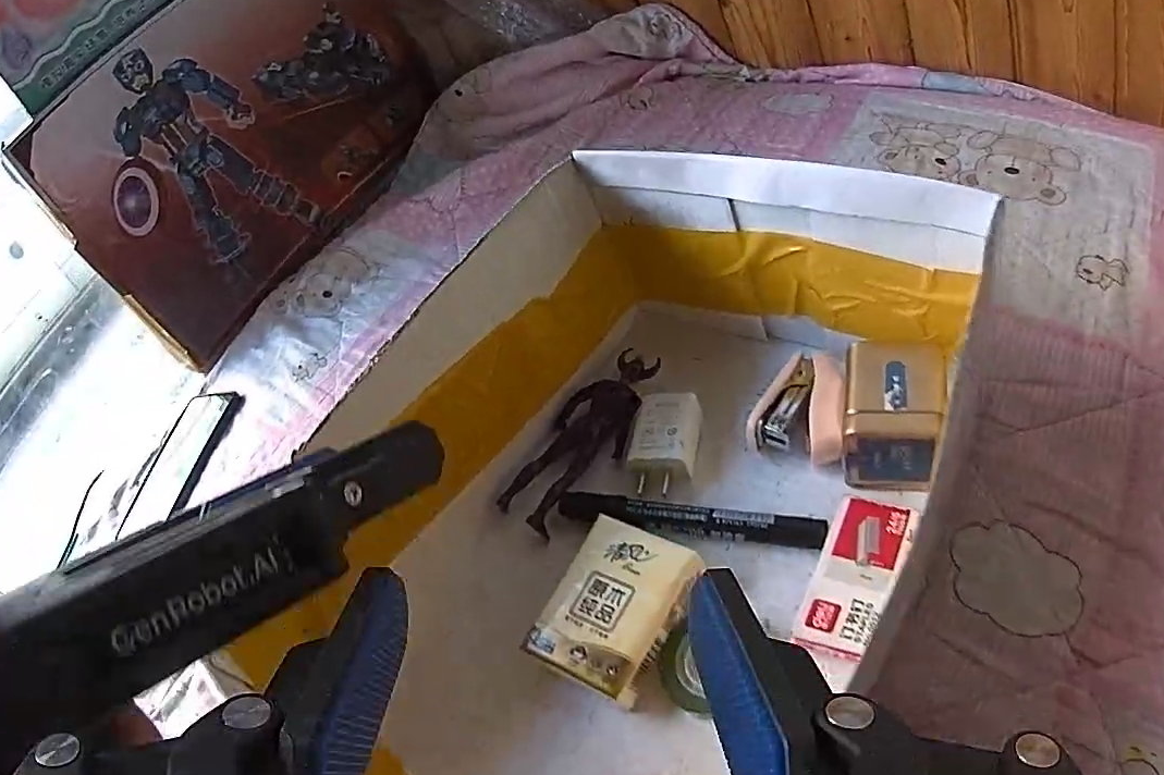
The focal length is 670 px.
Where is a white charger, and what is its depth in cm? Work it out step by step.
Location: (670, 420)
Edges: (630, 437), (696, 450)
Apparent span = sqrt((696 - 630)^2 + (450 - 437)^2) = 67 px
Physical span ≈ 3.4 cm
Depth = focal length * physical span / apparent span = 670 * 3.4 / 67 = 34.0 cm
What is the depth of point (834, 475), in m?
0.297
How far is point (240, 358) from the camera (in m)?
0.623
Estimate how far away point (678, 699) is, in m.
0.257
